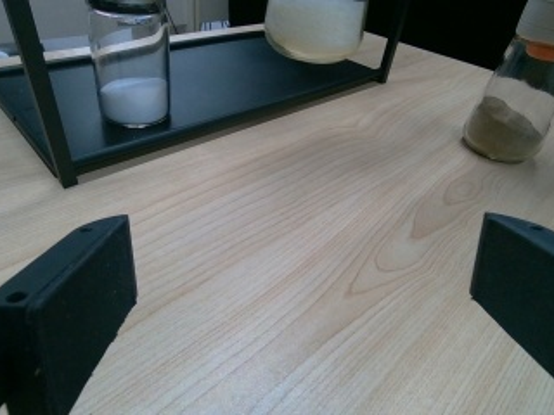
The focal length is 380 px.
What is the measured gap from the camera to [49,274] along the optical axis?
0.212 ft

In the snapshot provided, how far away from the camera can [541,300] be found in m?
0.081

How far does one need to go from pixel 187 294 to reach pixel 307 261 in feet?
0.273

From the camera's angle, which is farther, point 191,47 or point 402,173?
point 191,47

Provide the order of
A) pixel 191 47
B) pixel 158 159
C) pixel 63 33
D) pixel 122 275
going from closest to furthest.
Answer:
pixel 122 275 → pixel 158 159 → pixel 191 47 → pixel 63 33

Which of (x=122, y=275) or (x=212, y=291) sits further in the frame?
(x=212, y=291)

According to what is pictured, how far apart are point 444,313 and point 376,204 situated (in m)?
0.109

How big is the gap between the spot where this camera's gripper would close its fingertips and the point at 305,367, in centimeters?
11.5

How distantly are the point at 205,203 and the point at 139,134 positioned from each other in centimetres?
10.9

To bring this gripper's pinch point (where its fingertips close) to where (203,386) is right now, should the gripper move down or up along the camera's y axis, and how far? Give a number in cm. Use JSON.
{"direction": "down", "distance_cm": 8.1}

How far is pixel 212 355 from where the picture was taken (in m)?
0.197

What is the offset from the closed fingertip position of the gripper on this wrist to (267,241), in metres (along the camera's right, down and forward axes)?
(-0.012, 0.017, 0.157)

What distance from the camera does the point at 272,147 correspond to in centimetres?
37.5

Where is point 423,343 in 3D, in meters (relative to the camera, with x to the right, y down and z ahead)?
(0.084, 0.079, 0.219)

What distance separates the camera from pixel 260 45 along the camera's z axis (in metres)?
0.614

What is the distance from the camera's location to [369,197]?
32.7 centimetres

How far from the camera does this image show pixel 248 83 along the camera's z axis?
46.8cm

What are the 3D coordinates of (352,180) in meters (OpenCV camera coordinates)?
(0.068, -0.024, 0.345)

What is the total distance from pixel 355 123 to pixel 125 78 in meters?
0.256

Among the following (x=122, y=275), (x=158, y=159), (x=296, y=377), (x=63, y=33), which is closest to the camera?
(x=122, y=275)

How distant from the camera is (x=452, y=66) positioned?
696 mm

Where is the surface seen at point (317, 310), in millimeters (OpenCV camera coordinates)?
(24, 62, 228)

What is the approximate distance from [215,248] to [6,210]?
0.511 ft

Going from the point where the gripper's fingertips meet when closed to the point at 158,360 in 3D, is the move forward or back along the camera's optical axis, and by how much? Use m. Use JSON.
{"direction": "forward", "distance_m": 0.077}

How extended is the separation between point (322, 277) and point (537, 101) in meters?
0.283

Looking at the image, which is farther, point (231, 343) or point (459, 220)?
point (459, 220)

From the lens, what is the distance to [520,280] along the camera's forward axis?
0.086 metres
